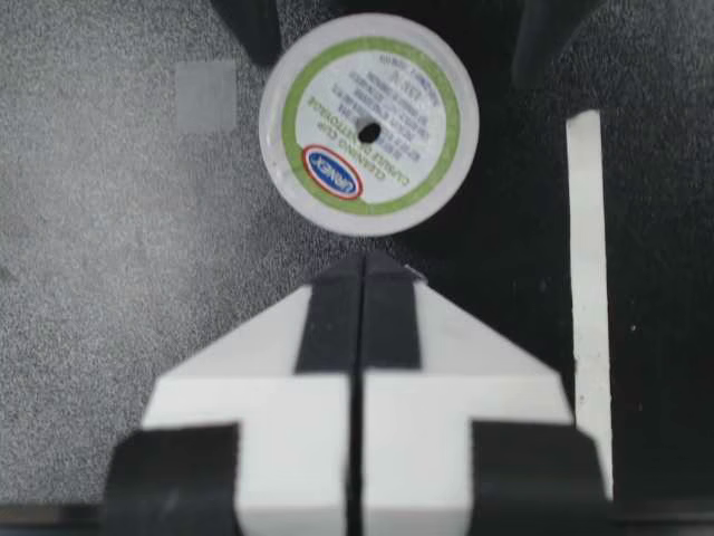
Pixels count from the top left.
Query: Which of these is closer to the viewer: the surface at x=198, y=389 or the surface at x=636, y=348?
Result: surface at x=198, y=389
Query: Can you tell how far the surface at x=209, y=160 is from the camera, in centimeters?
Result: 21.0
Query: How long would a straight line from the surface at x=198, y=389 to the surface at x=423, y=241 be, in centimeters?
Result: 13.6
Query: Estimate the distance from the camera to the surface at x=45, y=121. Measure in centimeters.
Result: 21.6
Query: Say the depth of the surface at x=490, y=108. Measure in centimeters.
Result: 20.1
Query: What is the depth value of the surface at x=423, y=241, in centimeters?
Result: 20.2
